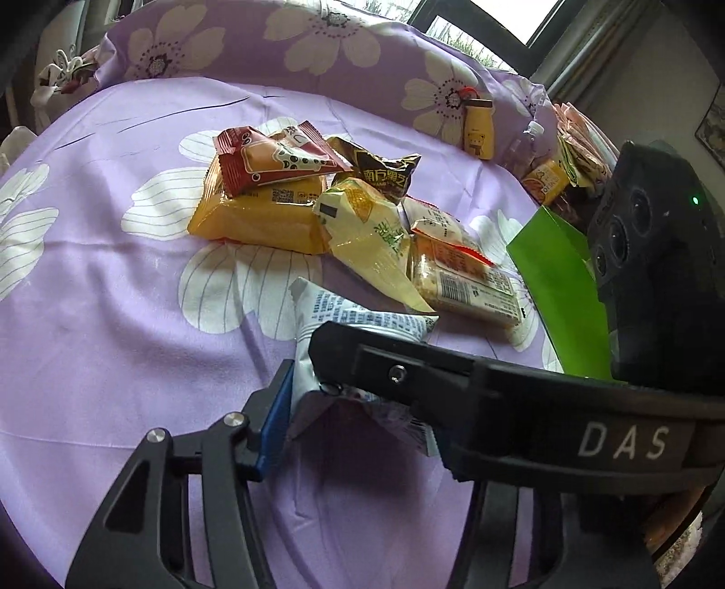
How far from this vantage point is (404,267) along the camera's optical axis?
0.170 meters

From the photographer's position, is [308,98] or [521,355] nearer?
[521,355]

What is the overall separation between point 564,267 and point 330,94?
17.57 inches

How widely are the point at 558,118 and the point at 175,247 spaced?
99.6cm

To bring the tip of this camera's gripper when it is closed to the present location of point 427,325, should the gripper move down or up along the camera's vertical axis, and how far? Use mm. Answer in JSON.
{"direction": "up", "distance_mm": 22}

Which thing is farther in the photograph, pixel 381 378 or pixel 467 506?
pixel 467 506

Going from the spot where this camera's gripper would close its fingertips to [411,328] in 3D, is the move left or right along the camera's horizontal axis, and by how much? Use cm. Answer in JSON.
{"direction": "right", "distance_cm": 1.9}

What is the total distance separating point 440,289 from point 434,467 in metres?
0.108

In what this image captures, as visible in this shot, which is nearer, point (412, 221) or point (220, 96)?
point (412, 221)

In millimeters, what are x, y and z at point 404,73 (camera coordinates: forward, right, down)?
(402, 79, -428)

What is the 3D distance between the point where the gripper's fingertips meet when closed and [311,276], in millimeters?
63

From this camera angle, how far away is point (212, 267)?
0.445ft

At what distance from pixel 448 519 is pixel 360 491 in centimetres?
5.2

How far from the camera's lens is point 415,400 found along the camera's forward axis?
0.066 metres

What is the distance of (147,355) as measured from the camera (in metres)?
0.095

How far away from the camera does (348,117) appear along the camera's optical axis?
342 mm

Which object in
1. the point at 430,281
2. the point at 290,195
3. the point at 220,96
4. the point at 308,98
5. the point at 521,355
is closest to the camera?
the point at 290,195

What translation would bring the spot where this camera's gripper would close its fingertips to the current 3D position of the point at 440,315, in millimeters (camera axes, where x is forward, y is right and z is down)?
(52, 52, -22)

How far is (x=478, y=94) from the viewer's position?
1.450ft

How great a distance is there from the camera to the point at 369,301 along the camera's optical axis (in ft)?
0.549

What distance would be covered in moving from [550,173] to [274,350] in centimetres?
72.1

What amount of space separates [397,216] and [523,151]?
58.6 centimetres

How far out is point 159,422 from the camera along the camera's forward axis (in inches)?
3.29

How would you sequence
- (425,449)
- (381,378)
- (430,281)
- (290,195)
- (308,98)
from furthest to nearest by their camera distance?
(308,98) → (430,281) → (290,195) → (425,449) → (381,378)

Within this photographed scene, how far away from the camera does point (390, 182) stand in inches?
7.33

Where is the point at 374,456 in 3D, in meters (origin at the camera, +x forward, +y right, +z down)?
(0.112, 0.005, 0.073)

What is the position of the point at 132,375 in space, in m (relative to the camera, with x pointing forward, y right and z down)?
(0.088, -0.102, 0.035)
